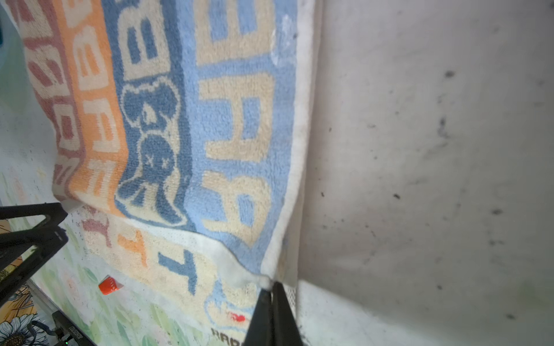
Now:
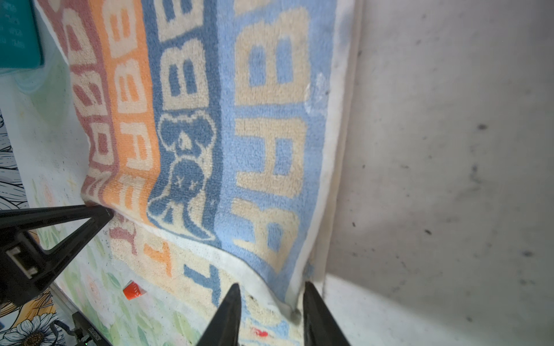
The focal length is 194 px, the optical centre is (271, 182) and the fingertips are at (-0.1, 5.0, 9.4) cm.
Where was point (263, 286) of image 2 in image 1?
[236, 265]
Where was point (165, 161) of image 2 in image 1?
[131, 139]
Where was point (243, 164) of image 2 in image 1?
[211, 132]
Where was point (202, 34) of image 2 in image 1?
out of view
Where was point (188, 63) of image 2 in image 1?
[145, 22]
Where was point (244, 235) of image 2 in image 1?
[213, 212]
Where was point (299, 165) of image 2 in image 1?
[267, 125]
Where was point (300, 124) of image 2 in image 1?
[267, 79]
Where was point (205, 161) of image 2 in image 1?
[172, 134]
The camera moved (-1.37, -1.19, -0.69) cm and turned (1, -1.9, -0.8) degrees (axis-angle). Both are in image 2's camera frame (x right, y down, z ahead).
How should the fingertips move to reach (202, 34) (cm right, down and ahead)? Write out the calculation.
In image 1: out of view, so can't triangulate
Estimated depth ~ 9.7 cm
Right of the camera ~ -3.4 cm
Down from the camera ~ -6.9 cm
From the fingertips = (right, down, depth) - fingertips = (-3.4, -6.9, 9.7) - (-0.1, 5.0, 9.4) = (-3.3, -11.9, 0.3) cm
Would the fingertips close on that exact spot? no
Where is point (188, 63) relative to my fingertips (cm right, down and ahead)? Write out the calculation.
In image 1: (145, 22)
Lens distortion: small
Without the rotation = (145, 22) rotated by (-1, 1.9, 0.8) degrees = (158, 29)
Disparity in y = 29 - 63 = -34 px
Pixels from centre = 29 - 182 = -153 px
Depth = (focal length * move down - pixels from centre * move ahead) / disparity = (194 * (-1.19) - (-153) * (-0.69)) / (-34) = (-230.86 - 105.57) / (-34) = -336.43 / (-34) = 9.9 cm
Right of the camera ~ -4.3 cm
Down from the camera ~ -5.7 cm
From the fingertips = (right, down, depth) - fingertips = (-4.3, -5.7, 9.9) - (-0.1, 5.0, 9.4) = (-4.2, -10.7, 0.5) cm
Would the fingertips close on that exact spot? no
